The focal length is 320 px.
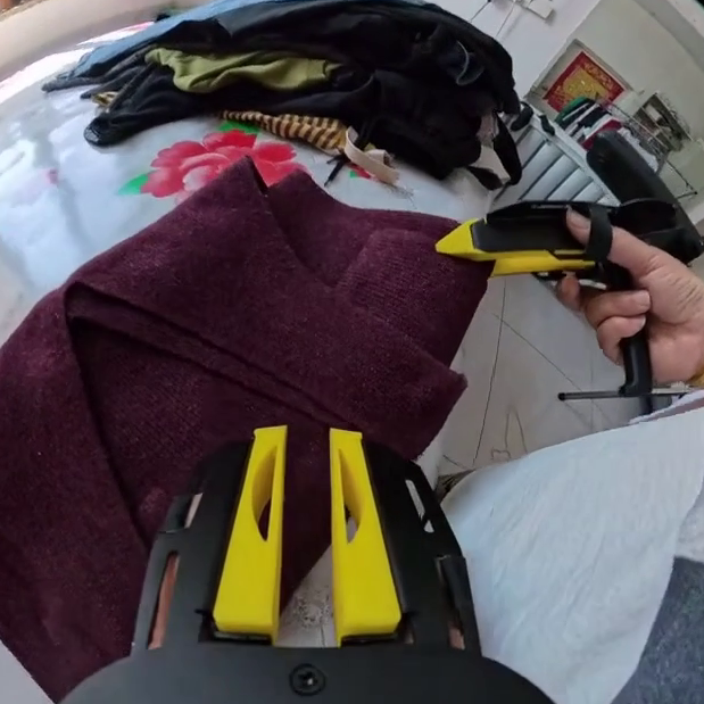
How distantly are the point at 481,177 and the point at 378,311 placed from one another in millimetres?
438

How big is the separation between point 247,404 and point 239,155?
0.320 m

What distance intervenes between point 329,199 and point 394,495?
11.01 inches

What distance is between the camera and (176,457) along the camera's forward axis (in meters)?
0.152

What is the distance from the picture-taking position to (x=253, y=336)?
0.652ft

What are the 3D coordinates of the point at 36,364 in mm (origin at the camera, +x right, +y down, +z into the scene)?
(-189, -6, 136)

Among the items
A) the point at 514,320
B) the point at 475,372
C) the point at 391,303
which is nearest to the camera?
the point at 391,303

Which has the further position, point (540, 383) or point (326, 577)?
point (540, 383)

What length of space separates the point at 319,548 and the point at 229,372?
0.119 m

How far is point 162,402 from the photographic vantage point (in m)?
0.165

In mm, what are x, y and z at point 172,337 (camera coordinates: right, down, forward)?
(-111, -14, 181)

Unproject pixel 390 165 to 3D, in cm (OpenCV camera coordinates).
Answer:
(5.5, -25.0, 39.9)

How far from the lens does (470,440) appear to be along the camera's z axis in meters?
1.232

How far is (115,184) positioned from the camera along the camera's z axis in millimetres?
272

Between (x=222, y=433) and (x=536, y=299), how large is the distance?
205.7cm

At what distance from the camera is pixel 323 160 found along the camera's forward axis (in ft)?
1.219

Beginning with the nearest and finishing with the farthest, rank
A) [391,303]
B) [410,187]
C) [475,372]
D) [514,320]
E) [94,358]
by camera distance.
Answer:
[94,358] → [391,303] → [410,187] → [475,372] → [514,320]

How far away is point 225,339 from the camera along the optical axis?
19.2 centimetres

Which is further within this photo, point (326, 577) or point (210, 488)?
point (326, 577)

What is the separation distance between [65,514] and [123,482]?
0.040 m

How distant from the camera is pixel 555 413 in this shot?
1.467 meters

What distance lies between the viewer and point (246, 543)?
0.065 m
